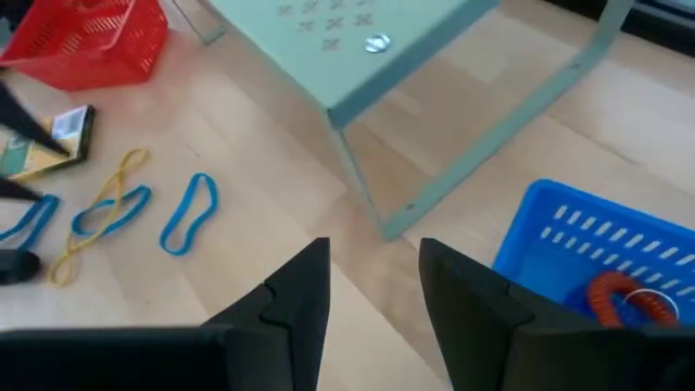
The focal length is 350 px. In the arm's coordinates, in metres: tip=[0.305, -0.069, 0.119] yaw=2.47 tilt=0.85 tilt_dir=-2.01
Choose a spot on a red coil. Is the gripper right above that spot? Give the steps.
Red coil: at (619, 298)
Going straight down, the gripper lands at: (414, 313)
Error right in the picture ~ 0.114 m
Error up in the picture ~ 0.004 m
Picture right, in the arm's axes = (cos(yaw), sin(yaw)) = (cos(2.47), sin(2.47)) = (-0.783, 0.622)
Picture up, in the arm's axes = (-sin(yaw), cos(yaw)) = (-0.622, -0.783)
Move = error right * picture right + error up * picture up = 0.114 * (-0.783, 0.622) + 0.004 * (-0.622, -0.783) = (-0.092, 0.068) m
Target = tip + move = (0.305, -0.069) + (-0.092, 0.068) = (0.213, -0.001) m
Distance to move = sqrt((-0.092)**2 + 0.068**2) = 0.114 m
Lined up (within 0.02 m)? 0.114 >= 0.02, so no
